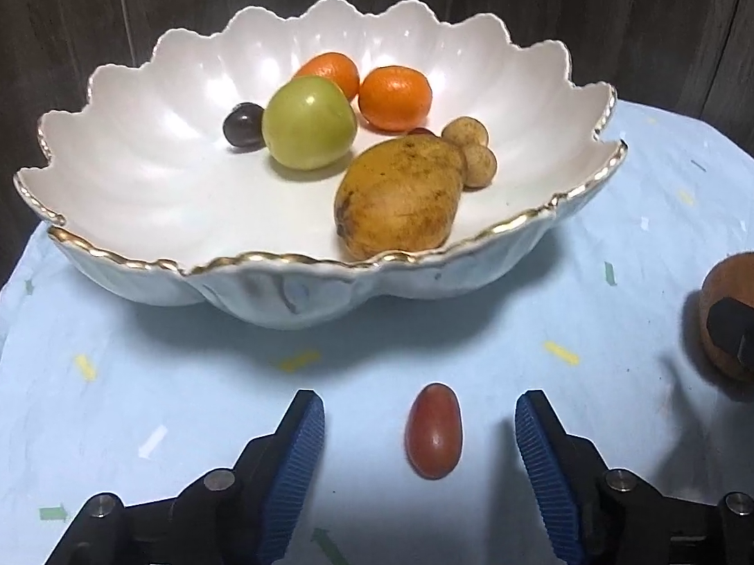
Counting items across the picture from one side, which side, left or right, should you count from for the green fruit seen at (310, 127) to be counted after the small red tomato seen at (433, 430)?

Right.

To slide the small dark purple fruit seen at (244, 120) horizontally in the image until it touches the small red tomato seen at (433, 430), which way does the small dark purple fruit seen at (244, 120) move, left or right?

Right.

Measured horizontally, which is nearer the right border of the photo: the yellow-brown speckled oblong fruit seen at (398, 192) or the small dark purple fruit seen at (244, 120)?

The yellow-brown speckled oblong fruit.

